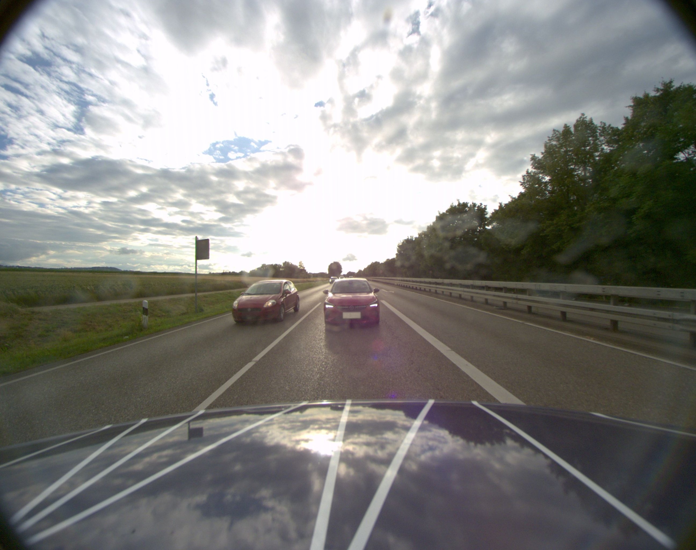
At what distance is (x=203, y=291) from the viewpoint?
23158 mm

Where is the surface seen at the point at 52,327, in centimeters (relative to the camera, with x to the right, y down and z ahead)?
(-986, 166, 812)

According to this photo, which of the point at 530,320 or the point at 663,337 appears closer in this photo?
the point at 663,337

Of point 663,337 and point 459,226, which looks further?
point 459,226

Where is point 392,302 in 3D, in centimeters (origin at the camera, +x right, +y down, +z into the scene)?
(255, 145, 1433)

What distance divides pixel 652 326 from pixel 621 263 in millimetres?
16101

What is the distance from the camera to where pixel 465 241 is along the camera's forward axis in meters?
35.5

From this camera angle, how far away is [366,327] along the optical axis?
25.1 ft

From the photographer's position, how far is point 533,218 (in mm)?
20189

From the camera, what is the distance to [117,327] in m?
9.59

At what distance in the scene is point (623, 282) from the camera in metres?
16.7

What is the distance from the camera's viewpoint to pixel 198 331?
7966 millimetres

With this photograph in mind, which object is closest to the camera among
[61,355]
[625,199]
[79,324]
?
[61,355]

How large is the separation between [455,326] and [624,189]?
1454 centimetres

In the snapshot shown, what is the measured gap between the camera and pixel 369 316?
23.2 feet

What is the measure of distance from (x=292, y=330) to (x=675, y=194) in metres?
18.8

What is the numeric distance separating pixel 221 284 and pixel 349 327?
24352mm

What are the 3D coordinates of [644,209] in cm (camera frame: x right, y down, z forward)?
(1445, -332, 1196)

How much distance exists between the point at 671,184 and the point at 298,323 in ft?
60.7

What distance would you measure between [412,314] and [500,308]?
403cm

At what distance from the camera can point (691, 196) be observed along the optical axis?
1170cm

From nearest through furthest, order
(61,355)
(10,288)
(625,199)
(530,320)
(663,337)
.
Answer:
(663,337), (61,355), (530,320), (10,288), (625,199)
